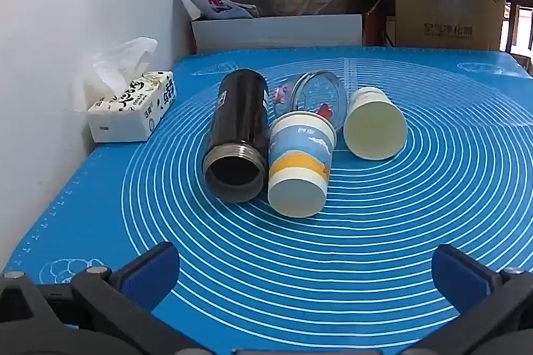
### Length of the straight line joining the blue mat at [461, 190] and the tissue box at [132, 110]? Roughly is fine. Write numbers in words.
forty centimetres

### How far does the camera sit from the tissue box at [132, 110]? Roughly is fine. Write numbers in words.
forty-five centimetres

### Determine the distance from the blue-and-yellow paper cup at [302, 159] to the white paper cup at [374, 123]. Roughly is fine. Write numbers in words.
ten centimetres

### Tell me the width of the black flask at [237, 133] in the real world. Roughly is fine. Write numbers in words.
six centimetres

### Farther one, the blue-and-yellow paper cup at [302, 159] or the white paper cup at [374, 123]?
the white paper cup

